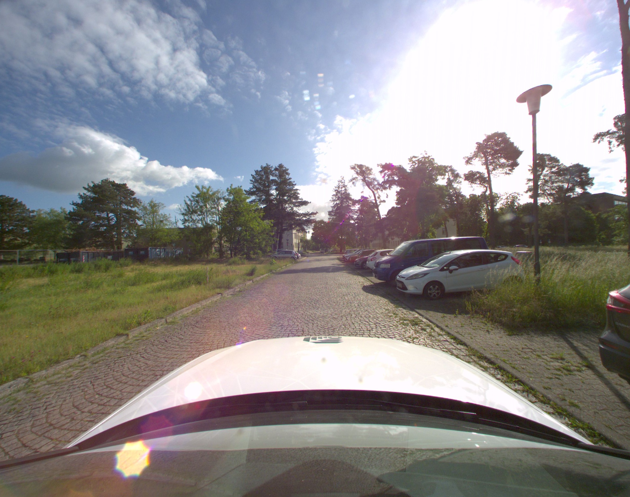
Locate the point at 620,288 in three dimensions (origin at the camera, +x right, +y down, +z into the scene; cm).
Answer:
(286, 39, 224)

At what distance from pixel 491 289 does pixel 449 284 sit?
129 centimetres

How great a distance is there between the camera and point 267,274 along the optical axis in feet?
50.6

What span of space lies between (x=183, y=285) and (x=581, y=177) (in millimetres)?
72613

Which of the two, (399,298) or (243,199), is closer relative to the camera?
(399,298)

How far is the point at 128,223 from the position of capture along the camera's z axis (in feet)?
205

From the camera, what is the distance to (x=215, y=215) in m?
31.6

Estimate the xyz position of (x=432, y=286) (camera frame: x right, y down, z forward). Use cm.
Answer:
(348, 121, 725)

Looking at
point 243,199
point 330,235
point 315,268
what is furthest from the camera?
point 330,235

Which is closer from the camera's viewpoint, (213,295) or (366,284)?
(213,295)

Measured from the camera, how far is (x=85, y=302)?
271 inches

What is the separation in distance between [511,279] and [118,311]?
10006 mm

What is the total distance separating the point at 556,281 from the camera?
5221 mm

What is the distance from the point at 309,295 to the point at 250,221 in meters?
26.4

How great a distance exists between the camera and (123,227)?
55.3m

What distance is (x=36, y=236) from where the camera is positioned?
5663 centimetres

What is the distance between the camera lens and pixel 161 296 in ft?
24.8

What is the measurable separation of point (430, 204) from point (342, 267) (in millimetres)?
18007

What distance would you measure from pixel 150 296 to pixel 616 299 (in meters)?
9.78

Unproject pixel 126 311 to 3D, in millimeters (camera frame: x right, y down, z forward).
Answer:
(-4650, 1542, 5699)

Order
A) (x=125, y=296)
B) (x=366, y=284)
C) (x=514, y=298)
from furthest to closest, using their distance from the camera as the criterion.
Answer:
(x=366, y=284) → (x=125, y=296) → (x=514, y=298)

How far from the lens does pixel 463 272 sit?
23.8 ft

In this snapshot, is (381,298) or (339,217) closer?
(381,298)
